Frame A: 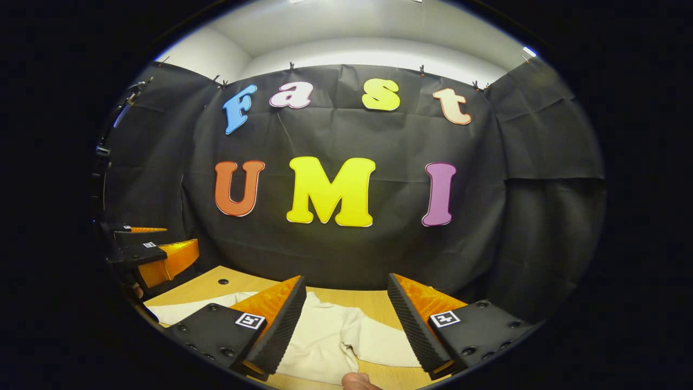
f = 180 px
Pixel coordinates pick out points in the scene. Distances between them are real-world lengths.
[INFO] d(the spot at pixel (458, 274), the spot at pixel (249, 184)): 1202 mm
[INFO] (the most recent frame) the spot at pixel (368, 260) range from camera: 743 mm
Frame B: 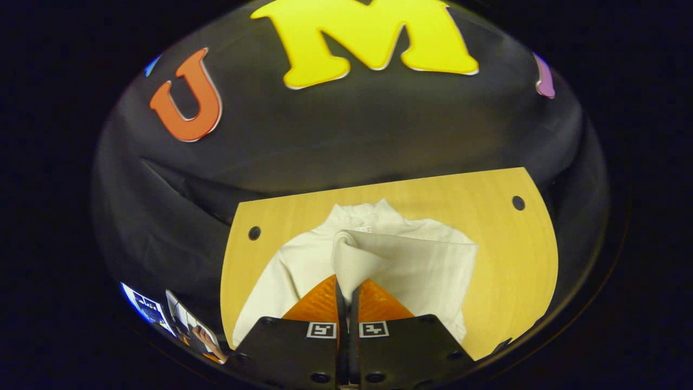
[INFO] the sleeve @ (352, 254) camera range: 132 mm
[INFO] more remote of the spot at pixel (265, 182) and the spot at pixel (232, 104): the spot at pixel (265, 182)
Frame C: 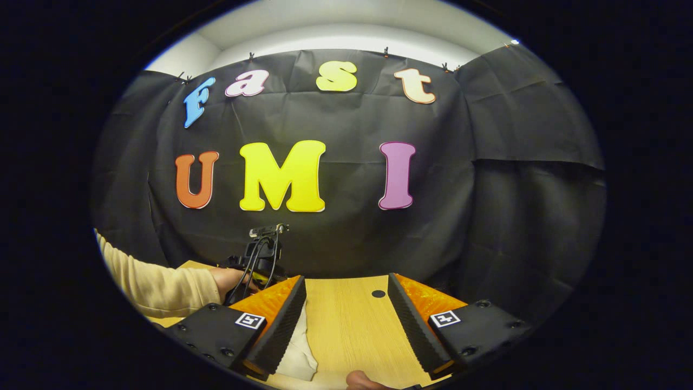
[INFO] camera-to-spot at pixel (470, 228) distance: 727 mm
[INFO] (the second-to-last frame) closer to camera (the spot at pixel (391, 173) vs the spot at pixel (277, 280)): the spot at pixel (277, 280)
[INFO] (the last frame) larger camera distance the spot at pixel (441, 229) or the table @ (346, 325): the spot at pixel (441, 229)
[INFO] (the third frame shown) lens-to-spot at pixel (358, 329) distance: 394 mm
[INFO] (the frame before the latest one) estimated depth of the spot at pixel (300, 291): 361 mm
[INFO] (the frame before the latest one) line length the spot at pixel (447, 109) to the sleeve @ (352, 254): 416 mm
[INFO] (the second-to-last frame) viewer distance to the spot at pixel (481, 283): 273 mm
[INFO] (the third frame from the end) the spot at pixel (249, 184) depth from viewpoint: 731 mm
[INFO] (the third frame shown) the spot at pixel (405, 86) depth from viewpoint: 689 mm
